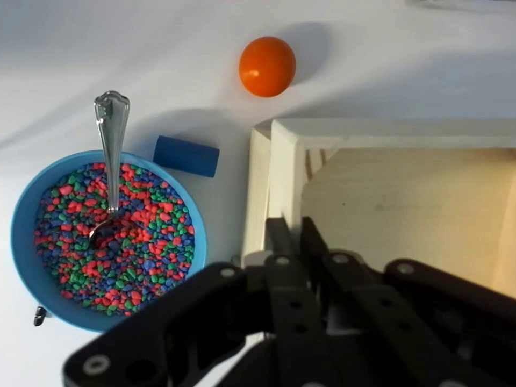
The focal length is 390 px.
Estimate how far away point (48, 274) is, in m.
0.38
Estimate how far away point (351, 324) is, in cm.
10.4
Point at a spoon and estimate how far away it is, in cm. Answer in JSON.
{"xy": [112, 102], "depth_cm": 26.6}
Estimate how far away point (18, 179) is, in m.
0.40
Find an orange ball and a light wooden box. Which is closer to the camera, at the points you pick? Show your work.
Orange ball: at (267, 59), depth ≈ 33.9 cm
Light wooden box: at (434, 192), depth ≈ 21.7 cm
Depths: 21.7 < 33.9
Closer: light wooden box
